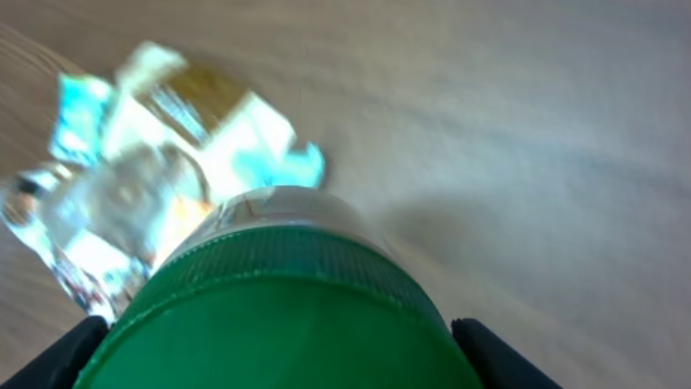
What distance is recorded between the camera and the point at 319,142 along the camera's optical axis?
0.378m

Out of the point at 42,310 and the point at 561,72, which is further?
the point at 42,310

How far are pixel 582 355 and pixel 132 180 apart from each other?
34.0 centimetres

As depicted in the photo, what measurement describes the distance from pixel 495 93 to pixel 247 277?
316mm

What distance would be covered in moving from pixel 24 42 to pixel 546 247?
0.503 meters

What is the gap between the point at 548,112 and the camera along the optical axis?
347 millimetres

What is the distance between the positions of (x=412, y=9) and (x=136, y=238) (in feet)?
0.910

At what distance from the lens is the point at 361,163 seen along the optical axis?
14.59 inches

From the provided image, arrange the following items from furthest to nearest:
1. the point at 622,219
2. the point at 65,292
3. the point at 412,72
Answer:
1. the point at 65,292
2. the point at 412,72
3. the point at 622,219

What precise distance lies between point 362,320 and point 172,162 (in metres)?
0.327

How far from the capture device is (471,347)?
0.289ft

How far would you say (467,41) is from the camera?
0.360m

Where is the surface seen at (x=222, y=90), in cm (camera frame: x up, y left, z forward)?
(8.3, 9.9, 37.6)

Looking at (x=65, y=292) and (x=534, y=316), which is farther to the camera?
(x=65, y=292)

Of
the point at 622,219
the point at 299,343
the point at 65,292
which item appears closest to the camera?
the point at 299,343

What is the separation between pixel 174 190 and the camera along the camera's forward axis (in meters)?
0.373

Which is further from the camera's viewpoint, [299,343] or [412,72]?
[412,72]

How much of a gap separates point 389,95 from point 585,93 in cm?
13.2

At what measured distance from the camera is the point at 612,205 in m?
0.336

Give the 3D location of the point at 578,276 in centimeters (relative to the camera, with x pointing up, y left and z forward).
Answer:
(-5.3, -15.1, 33.7)

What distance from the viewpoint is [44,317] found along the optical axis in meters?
0.422

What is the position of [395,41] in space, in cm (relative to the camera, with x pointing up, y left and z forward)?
(11.7, -3.8, 37.1)

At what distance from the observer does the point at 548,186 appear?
34.4 centimetres
